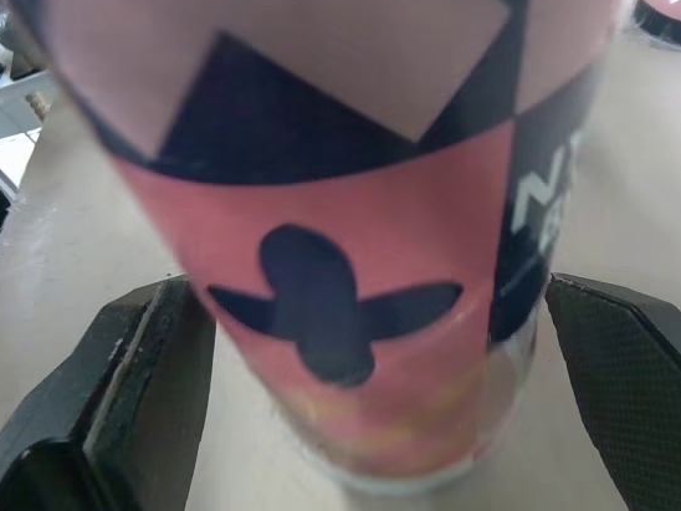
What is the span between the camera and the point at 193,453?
0.079 metres

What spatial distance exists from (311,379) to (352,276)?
23 millimetres

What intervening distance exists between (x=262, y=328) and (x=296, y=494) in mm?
48

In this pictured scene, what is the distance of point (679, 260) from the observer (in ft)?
0.380

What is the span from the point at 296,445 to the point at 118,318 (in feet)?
0.168

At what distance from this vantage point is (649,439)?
0.070 metres

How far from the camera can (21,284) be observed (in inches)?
5.98

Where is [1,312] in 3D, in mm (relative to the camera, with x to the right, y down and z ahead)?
(-103, 17, 145)

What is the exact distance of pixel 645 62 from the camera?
167 mm

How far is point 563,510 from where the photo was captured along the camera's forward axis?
0.086 m

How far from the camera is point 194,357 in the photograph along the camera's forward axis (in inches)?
3.19

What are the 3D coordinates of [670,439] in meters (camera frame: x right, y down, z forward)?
(0.044, 0.025, 0.066)

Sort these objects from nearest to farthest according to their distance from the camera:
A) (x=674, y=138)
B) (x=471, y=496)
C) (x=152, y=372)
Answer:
(x=152, y=372) < (x=471, y=496) < (x=674, y=138)

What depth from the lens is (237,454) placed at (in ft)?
0.345

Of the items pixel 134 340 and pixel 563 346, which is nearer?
pixel 134 340

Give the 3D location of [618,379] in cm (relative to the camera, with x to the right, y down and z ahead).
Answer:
(4.3, 1.9, 7.7)

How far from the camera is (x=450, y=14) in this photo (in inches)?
1.84

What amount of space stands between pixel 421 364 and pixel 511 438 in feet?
0.122

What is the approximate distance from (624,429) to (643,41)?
157 millimetres

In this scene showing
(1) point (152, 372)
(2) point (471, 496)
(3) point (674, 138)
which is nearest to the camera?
(1) point (152, 372)

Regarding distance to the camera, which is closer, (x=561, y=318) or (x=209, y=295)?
(x=209, y=295)

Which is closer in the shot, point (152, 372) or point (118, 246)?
point (152, 372)

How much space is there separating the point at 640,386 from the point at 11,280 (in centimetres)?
17.1
